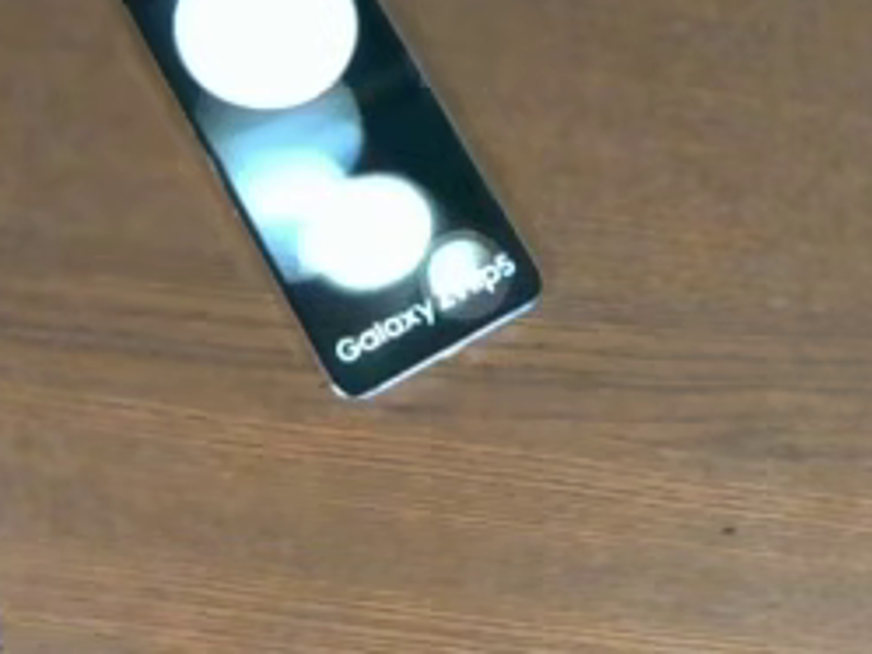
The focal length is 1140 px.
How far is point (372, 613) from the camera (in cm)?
32.6
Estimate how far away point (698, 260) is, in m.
0.36
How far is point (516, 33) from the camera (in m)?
0.38
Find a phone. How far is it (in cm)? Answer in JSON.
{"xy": [369, 204], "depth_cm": 35.2}
